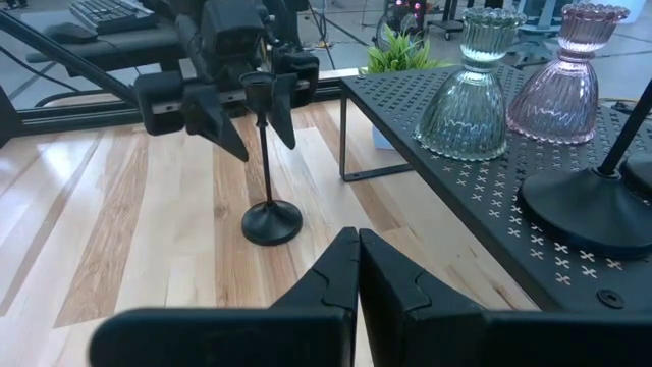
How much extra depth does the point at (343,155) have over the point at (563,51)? 176 mm.
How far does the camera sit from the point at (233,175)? 456 mm.
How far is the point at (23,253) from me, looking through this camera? 342 mm.
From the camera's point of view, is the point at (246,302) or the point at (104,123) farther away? The point at (104,123).
